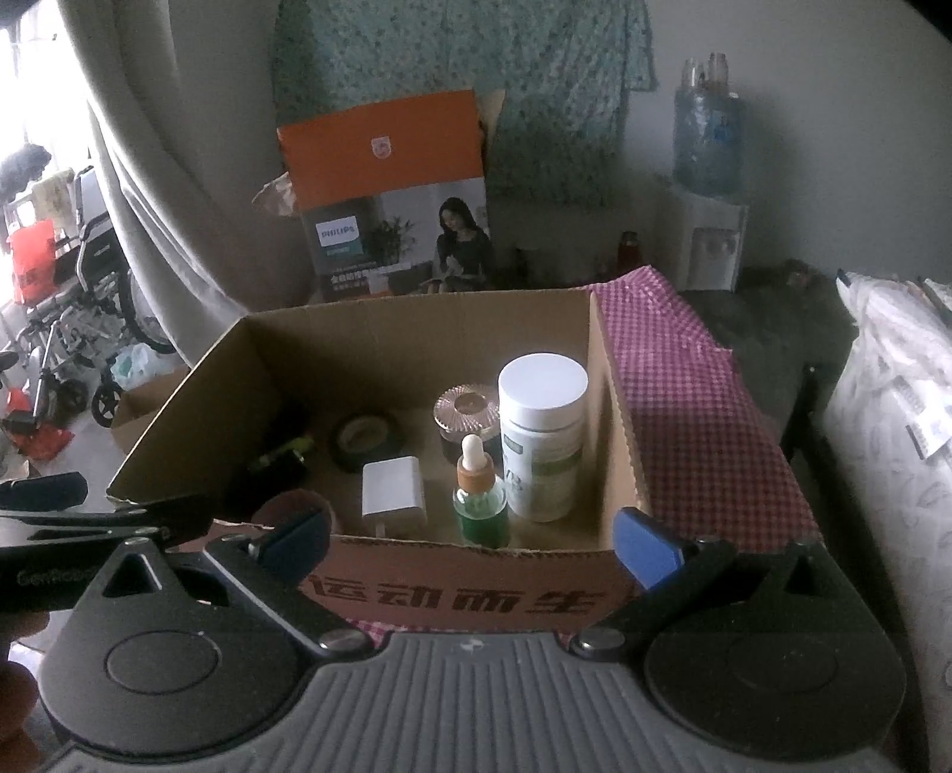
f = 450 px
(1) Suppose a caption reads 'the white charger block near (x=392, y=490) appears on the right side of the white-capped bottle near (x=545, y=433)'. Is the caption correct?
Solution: no
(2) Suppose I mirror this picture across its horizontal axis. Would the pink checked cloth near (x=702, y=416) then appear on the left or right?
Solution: right
